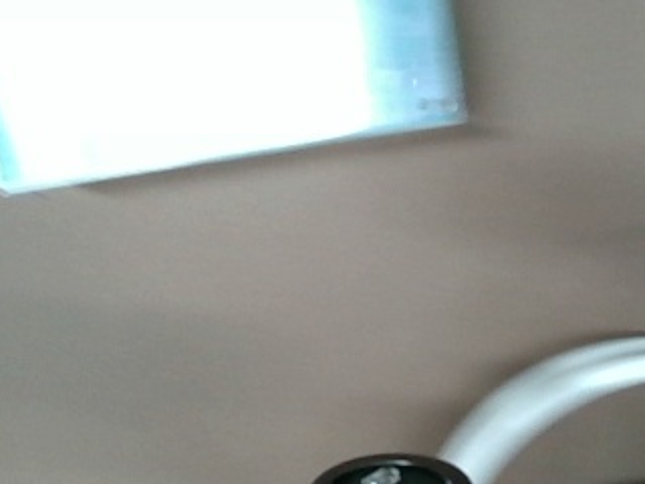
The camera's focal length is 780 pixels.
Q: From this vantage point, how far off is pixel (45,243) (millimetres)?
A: 275 mm.
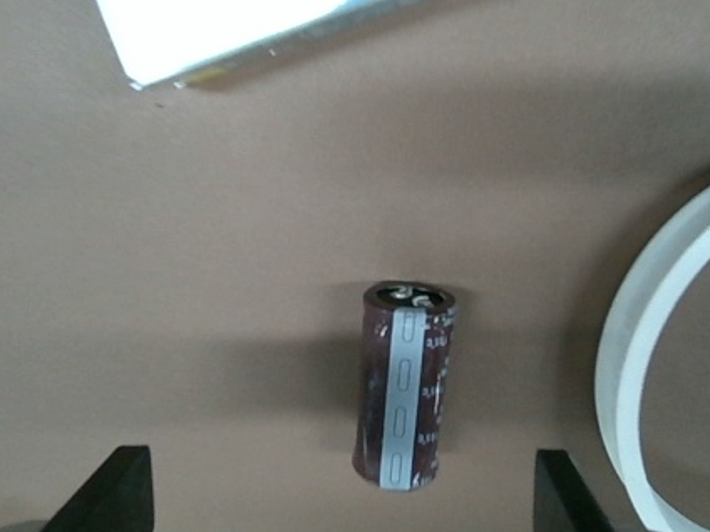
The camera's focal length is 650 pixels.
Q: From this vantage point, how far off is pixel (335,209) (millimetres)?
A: 214 mm.
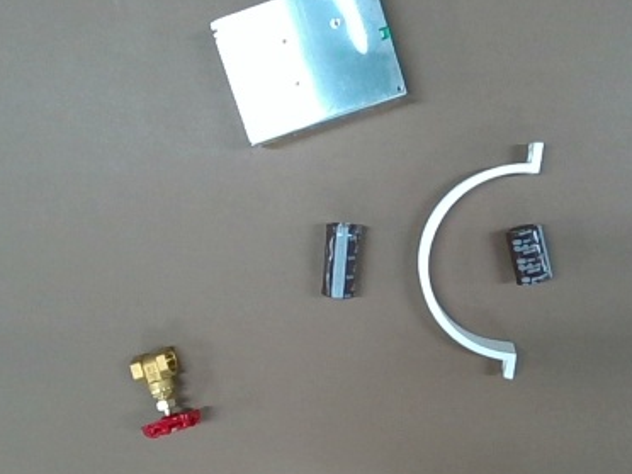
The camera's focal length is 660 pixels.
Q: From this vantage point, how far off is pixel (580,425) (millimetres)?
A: 571 mm.
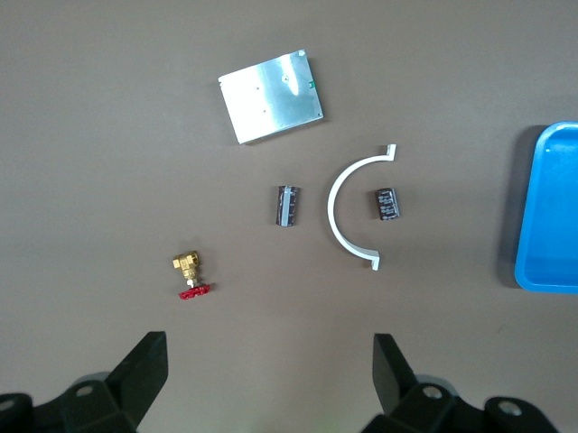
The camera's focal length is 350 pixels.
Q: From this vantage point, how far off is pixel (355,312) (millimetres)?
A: 604 mm.
